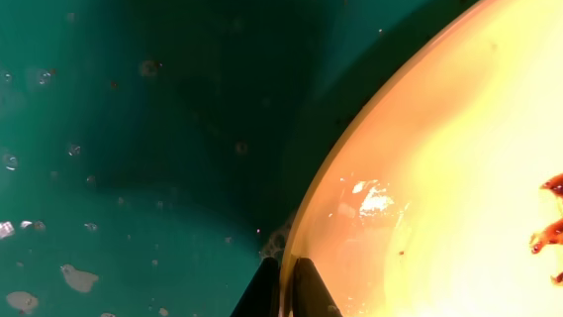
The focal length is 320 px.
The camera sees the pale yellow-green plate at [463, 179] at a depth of 9.7 cm.
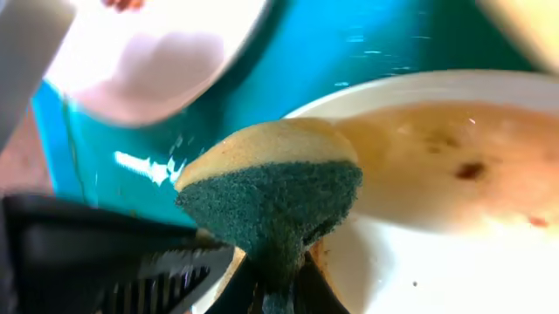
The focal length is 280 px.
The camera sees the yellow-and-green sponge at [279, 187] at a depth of 6.9 cm.
